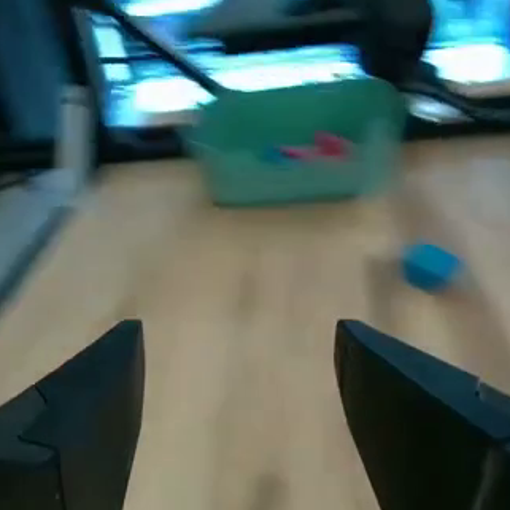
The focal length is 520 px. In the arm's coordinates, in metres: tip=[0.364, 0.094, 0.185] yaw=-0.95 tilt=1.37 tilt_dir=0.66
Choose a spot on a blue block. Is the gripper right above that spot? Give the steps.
Blue block: pixel (432, 266)
Spot straight below the gripper: below the picture
Offset right in the picture ≈ 0.135 m
Offset up in the picture ≈ 0.235 m
Picture right, in the arm's axes = (cos(yaw), sin(yaw)) = (cos(-0.95), sin(-0.95)) = (0.582, -0.813)
Picture up, in the arm's axes = (-sin(yaw), cos(yaw)) = (0.813, 0.582)
Move = offset right × picture right + offset up × picture up = 0.135 × (0.582, -0.813) + 0.235 × (0.813, 0.582) = (0.270, 0.027) m
Target = tip + move = (0.364, 0.094) + (0.270, 0.027) = (0.634, 0.121) m
Distance to move = √(0.270² + 0.027²) = 0.271 m
Lined up (within 0.02 m)? 0.271 ≥ 0.02, so no
